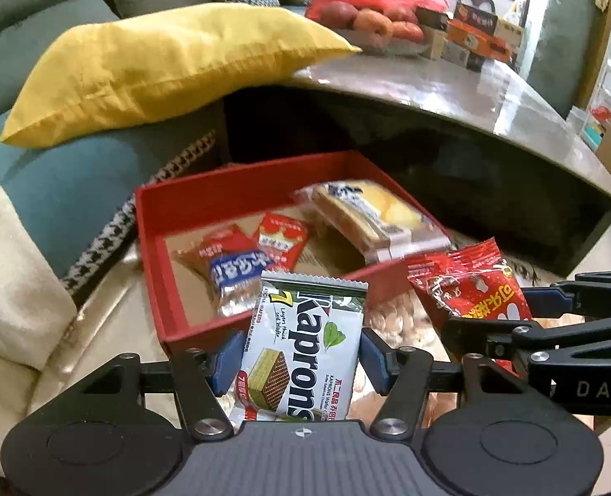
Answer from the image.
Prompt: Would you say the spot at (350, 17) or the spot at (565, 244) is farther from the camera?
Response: spot at (350, 17)

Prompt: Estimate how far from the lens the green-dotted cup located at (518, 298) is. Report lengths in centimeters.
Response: Not in frame.

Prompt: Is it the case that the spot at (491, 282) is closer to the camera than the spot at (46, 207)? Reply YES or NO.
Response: YES.

